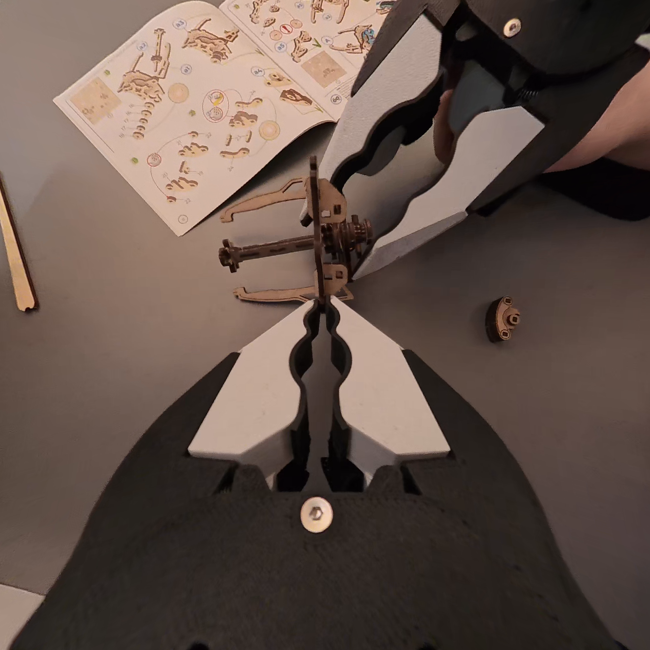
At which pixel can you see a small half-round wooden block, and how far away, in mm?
(502, 319), 184 mm

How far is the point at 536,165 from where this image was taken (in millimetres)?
115

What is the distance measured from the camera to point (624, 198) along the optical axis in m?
0.21

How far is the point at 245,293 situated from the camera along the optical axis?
7.04 inches

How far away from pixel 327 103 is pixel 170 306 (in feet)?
0.65

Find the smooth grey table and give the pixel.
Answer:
(105, 352)

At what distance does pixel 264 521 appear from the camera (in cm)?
4.9

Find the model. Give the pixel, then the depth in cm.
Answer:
(318,242), 13.2 cm

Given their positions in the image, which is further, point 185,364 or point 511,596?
point 185,364

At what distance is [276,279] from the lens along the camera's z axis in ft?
0.61

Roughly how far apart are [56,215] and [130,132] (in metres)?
0.08

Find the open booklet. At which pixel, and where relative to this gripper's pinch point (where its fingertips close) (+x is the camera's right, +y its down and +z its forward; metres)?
[196, 105], offset (-0.092, -0.144, 0.044)

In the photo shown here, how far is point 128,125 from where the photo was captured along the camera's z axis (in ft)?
0.64

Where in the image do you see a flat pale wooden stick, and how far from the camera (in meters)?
(18,258), 0.170 meters

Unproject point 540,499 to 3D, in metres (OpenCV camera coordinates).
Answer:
(0.138, 0.112, 0.175)

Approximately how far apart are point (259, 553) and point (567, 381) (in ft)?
0.77

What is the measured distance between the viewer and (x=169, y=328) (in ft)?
0.57

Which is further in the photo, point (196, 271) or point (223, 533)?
point (196, 271)

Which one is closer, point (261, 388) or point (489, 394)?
point (261, 388)

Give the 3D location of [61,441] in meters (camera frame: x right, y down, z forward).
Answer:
(-0.151, 0.067, 0.156)

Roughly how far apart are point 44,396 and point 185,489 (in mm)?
169

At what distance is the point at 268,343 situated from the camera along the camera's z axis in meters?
0.10
